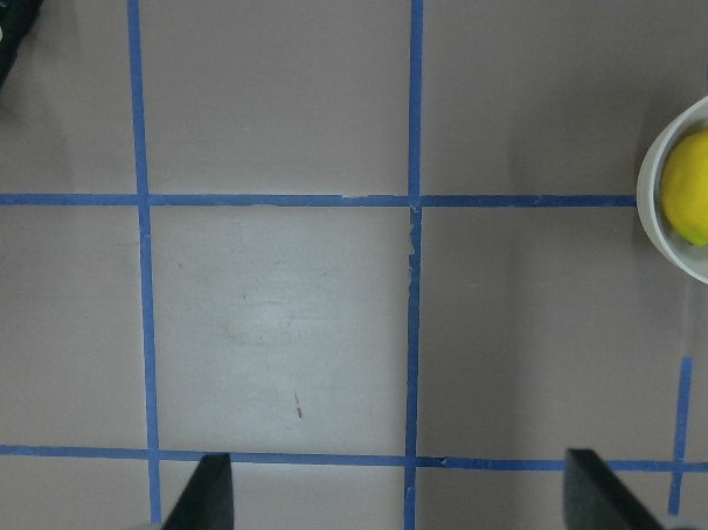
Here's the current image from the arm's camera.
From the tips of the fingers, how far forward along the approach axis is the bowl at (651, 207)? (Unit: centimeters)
25.3
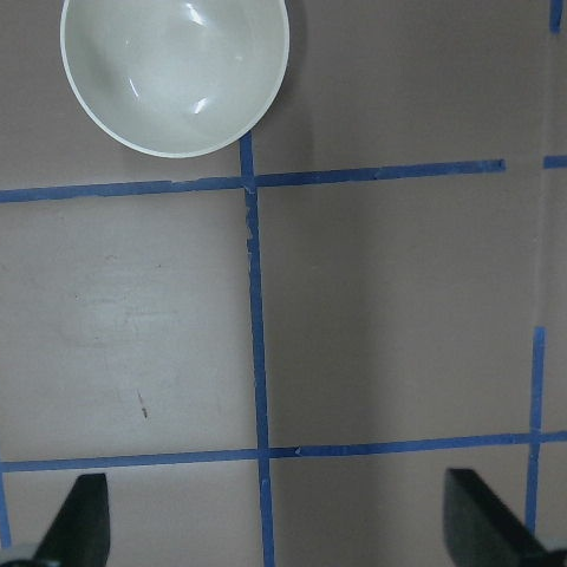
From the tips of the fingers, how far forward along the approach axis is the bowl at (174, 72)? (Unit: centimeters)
28.7
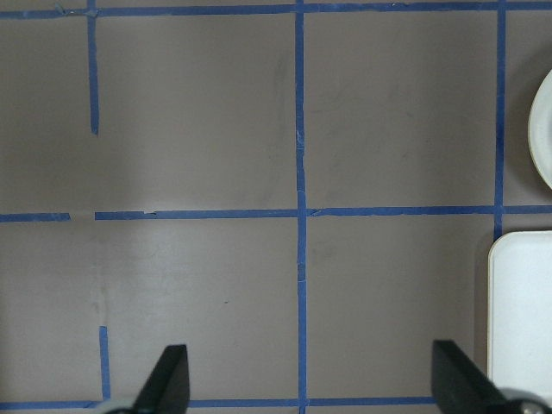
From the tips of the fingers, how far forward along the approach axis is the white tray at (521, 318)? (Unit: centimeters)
31.9
